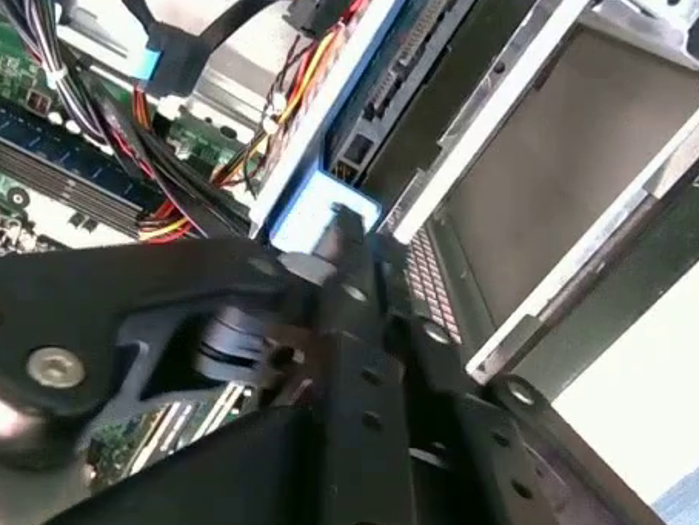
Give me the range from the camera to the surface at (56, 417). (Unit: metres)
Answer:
0.063m
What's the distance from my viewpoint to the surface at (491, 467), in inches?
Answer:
3.3in
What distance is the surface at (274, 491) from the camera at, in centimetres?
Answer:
7.1cm
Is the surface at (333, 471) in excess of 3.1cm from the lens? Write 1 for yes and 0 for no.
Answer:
1
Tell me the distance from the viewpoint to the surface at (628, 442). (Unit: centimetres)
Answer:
43.6cm
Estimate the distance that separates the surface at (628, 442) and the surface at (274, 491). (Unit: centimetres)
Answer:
43.1cm
